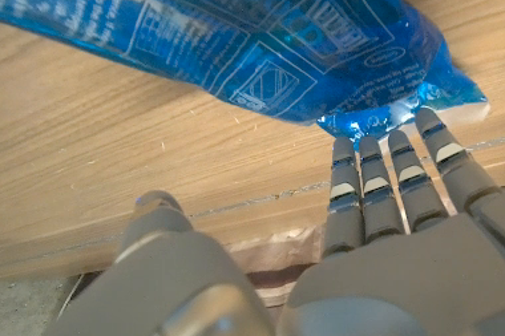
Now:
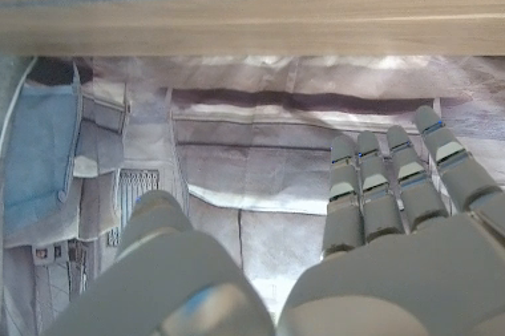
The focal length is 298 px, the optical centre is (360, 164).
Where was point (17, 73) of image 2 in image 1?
[65, 293]
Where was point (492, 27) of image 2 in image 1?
[501, 170]
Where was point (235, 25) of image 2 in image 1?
[260, 219]
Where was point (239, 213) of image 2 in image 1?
out of view
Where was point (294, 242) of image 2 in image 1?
out of view
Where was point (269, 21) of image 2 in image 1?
[290, 211]
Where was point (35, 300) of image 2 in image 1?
out of view
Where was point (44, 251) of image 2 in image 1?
out of view
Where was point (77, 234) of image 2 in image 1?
out of view
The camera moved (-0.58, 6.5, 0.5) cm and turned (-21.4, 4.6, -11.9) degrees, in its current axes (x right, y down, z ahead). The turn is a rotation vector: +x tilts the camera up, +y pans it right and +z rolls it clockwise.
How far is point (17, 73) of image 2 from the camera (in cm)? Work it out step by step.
Same point in image 1: (65, 293)
Lens distortion: small, but non-square pixels can throw off triangulation
Estimated depth ≈ 79.4 cm
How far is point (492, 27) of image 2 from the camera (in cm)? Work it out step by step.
Same point in image 1: (501, 170)
Lens distortion: small, but non-square pixels can throw off triangulation
Estimated depth ≈ 42.6 cm
